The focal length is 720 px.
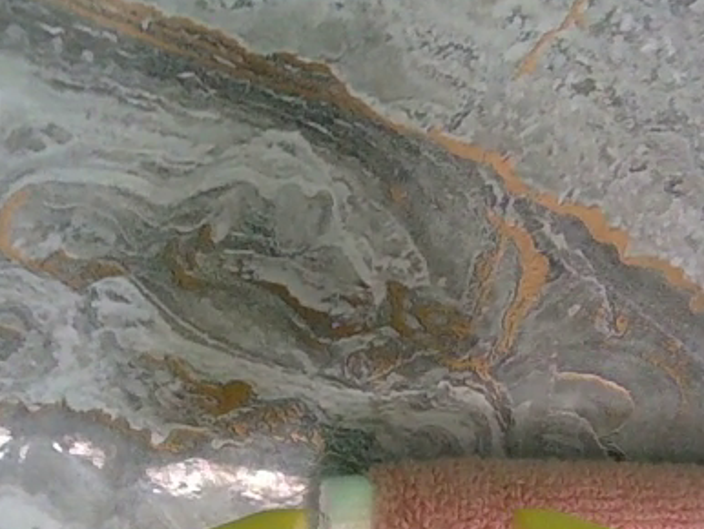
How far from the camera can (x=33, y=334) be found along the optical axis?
0.338 feet

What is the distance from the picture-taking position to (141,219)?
10.1cm

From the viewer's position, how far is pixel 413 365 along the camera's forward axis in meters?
0.111

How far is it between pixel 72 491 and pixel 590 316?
0.085 metres

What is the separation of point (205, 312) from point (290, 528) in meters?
0.035

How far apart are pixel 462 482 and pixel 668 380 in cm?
4.0

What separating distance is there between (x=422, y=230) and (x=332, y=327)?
20 mm

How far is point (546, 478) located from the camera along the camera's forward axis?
113mm

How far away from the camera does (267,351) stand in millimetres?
108

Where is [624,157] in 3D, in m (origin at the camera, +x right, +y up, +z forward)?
(0.042, 0.016, 0.107)

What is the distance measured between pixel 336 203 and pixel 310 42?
0.022 meters

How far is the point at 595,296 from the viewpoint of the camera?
0.112 m

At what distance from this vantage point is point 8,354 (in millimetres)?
103

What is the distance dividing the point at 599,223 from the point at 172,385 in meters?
0.069

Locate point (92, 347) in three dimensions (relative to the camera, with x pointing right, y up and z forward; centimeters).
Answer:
(-3.7, -1.2, 10.4)

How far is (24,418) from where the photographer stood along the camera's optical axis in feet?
0.348

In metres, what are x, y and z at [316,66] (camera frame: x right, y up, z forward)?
(-0.005, 0.027, 0.098)

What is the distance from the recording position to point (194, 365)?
4.22 inches
